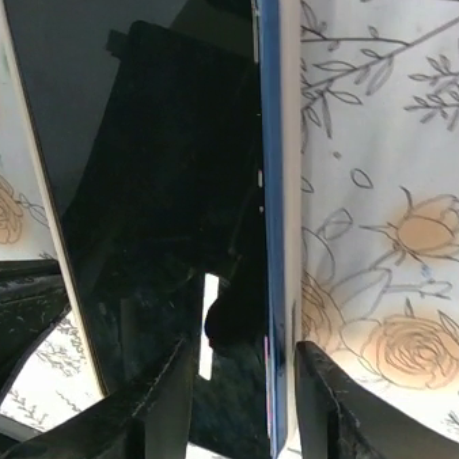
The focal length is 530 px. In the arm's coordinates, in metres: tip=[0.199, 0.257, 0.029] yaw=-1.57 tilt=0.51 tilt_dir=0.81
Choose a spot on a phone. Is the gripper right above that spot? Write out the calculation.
Phone: at (154, 68)
Where the gripper would land: (241, 354)
Error right in the picture ≈ -0.021 m
Error up in the picture ≈ 0.075 m
Picture right, in the arm's axes = (cos(yaw), sin(yaw)) = (cos(-1.57), sin(-1.57)) = (0.001, -1.000)
Picture up, in the arm's axes = (-sin(yaw), cos(yaw)) = (1.000, 0.001)
Move = error right × picture right + error up × picture up = -0.021 × (0.001, -1.000) + 0.075 × (1.000, 0.001) = (0.075, 0.021) m
Target = tip + move = (0.199, 0.257) + (0.075, 0.021) = (0.274, 0.278) m
Distance to move = √(0.075² + 0.021²) = 0.078 m
Lined up (within 0.02 m)? 0.078 ≥ 0.02, so no
